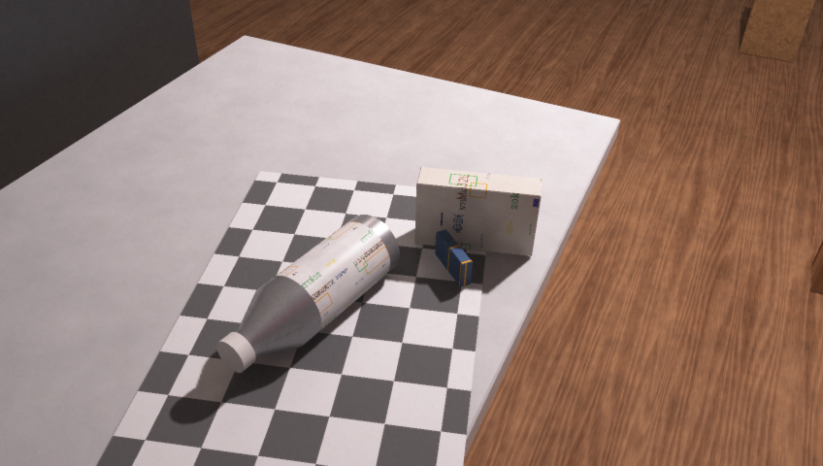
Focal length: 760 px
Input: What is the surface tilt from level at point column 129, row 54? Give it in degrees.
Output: 90
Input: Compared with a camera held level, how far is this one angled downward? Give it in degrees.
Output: 38
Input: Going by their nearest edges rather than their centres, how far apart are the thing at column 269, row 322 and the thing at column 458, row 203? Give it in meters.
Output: 0.05
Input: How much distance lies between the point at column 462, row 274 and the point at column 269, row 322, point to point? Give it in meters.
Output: 0.19
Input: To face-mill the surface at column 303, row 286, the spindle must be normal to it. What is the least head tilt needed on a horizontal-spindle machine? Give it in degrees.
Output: 67
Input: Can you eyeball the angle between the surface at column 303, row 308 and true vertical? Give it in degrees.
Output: 41
